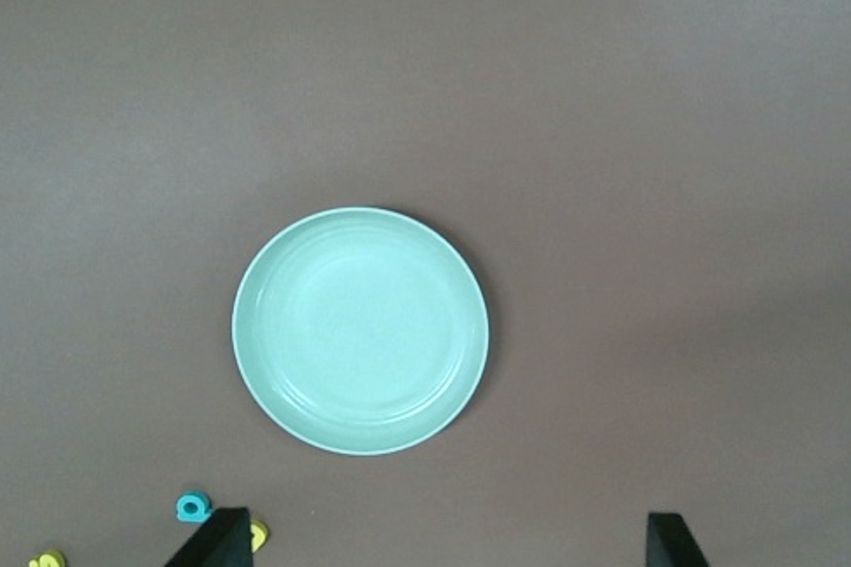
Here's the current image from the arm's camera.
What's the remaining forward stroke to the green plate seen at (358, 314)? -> about 0.383 m
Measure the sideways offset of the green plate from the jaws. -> 0.099 m left
